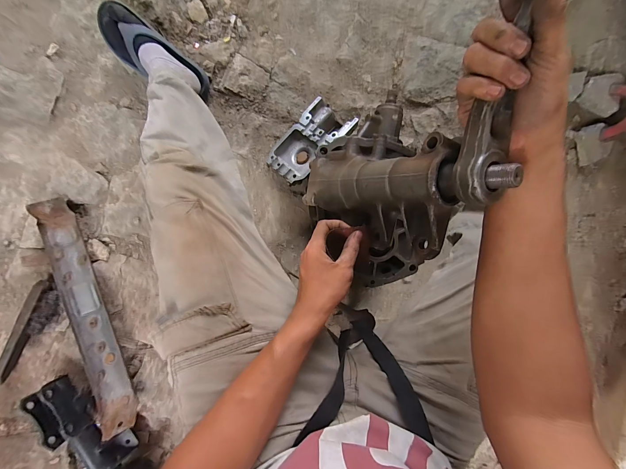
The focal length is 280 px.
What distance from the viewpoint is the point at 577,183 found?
85.5 cm

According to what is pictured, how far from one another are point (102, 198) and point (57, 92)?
0.258m

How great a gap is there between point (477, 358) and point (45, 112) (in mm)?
952

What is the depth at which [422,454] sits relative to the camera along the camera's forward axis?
0.305 meters

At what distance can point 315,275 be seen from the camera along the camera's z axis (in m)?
0.328

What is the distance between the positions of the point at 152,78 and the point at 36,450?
34.21 inches

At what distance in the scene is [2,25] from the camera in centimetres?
63.7

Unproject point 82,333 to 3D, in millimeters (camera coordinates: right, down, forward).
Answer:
(-529, 228, 646)

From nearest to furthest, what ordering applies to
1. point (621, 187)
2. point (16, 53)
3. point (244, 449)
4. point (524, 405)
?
1. point (524, 405)
2. point (244, 449)
3. point (16, 53)
4. point (621, 187)

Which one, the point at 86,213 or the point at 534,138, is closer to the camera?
the point at 534,138

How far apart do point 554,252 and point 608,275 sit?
968mm

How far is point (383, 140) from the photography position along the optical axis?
397 mm

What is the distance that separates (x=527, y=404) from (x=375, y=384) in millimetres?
175

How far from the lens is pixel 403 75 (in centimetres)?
78.0

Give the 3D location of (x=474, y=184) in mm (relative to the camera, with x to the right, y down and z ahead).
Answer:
(131, -40, 229)

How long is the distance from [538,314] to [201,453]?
321 millimetres

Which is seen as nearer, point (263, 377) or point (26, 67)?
point (263, 377)

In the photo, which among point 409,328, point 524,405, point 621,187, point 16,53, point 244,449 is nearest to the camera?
point 524,405

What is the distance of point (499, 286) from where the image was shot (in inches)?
9.89

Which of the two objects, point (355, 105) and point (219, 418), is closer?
point (219, 418)

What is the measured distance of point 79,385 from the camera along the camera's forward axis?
2.211ft

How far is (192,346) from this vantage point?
0.325 metres

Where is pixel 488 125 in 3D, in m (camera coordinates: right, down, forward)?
(0.140, -0.087, 0.226)
